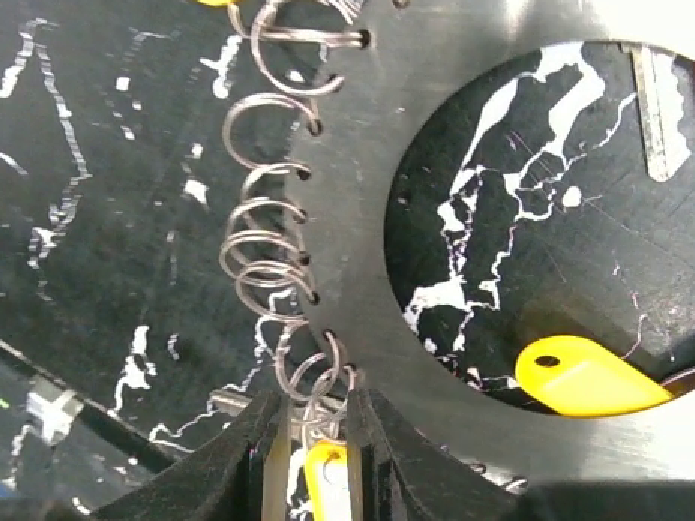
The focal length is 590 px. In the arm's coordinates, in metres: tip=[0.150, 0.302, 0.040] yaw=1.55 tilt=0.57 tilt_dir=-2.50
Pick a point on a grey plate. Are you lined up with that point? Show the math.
Grey plate: pixel (502, 8)
Going straight down, the gripper lands at: (334, 344)
Error right in the picture: about 0.036 m
Error up in the picture: about 0.087 m
Picture right, in the arm's axes = (cos(yaw), sin(yaw)) = (cos(1.55), sin(1.55)) = (0.021, 1.000)
Picture up, in the arm's axes = (-sin(yaw), cos(yaw)) = (-1.000, 0.021)
Move = error right * picture right + error up * picture up = 0.036 * (0.021, 1.000) + 0.087 * (-1.000, 0.021) = (-0.086, 0.038) m
Target = tip + move = (0.150, 0.302) + (-0.086, 0.038) = (0.064, 0.340) m
Length of the move = sqrt((-0.086)^2 + 0.038^2) = 0.094 m
Lined up (within 0.02 m)? 0.094 >= 0.02, so no
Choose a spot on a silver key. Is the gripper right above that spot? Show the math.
Silver key: pixel (658, 95)
Going straight down, the gripper lands at: (334, 344)
Error right in the picture: about 0.070 m
Error up in the picture: about 0.071 m
Picture right, in the arm's axes = (cos(yaw), sin(yaw)) = (cos(1.55), sin(1.55)) = (0.021, 1.000)
Picture up, in the arm's axes = (-sin(yaw), cos(yaw)) = (-1.000, 0.021)
Move = error right * picture right + error up * picture up = 0.070 * (0.021, 1.000) + 0.071 * (-1.000, 0.021) = (-0.070, 0.071) m
Target = tip + move = (0.150, 0.302) + (-0.070, 0.071) = (0.080, 0.373) m
Length of the move = sqrt((-0.070)^2 + 0.071^2) = 0.100 m
Lined up (within 0.02 m)? 0.100 >= 0.02, so no
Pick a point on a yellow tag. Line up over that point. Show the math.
Yellow tag: pixel (568, 373)
Going straight down, the gripper lands at: (334, 344)
Error right in the picture: about 0.063 m
Error up in the picture: about 0.009 m, after correcting for the viewing angle (in raw pixels, the point is below the landing spot)
Picture right, in the arm's axes = (cos(yaw), sin(yaw)) = (cos(1.55), sin(1.55)) = (0.021, 1.000)
Picture up, in the arm's axes = (-sin(yaw), cos(yaw)) = (-1.000, 0.021)
Move = error right * picture right + error up * picture up = 0.063 * (0.021, 1.000) + 0.009 * (-1.000, 0.021) = (-0.008, 0.063) m
Target = tip + move = (0.150, 0.302) + (-0.008, 0.063) = (0.142, 0.365) m
Length of the move = sqrt((-0.008)^2 + 0.063^2) = 0.064 m
Lined up before the move (within 0.02 m)? 0.064 >= 0.02, so no
